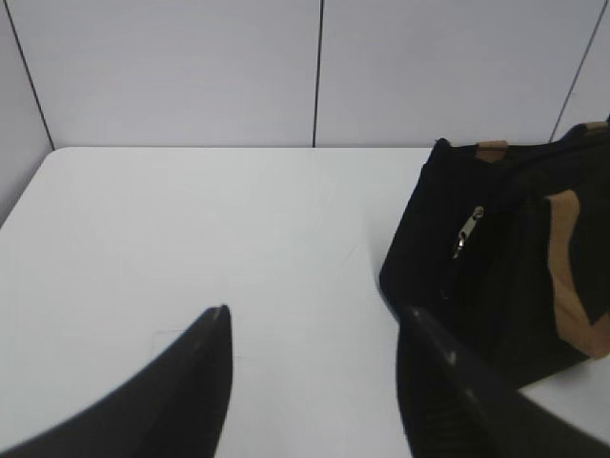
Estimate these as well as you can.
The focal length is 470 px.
Input: I'd like the distance from the camera to the bag at column 500, row 247. Answer in a sentence.
Output: Its depth is about 0.343 meters.
Input: How far to the side of the end effector does the bag at column 500, row 247 lie? Tell me briefly.
Output: Approximately 0.138 meters to the right.
